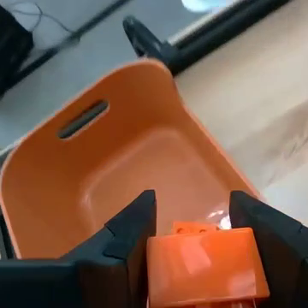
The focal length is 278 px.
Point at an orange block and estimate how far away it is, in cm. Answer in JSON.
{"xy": [207, 262], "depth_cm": 7.5}
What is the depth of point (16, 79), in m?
1.698
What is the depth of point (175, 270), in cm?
7.4
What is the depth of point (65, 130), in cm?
20.8
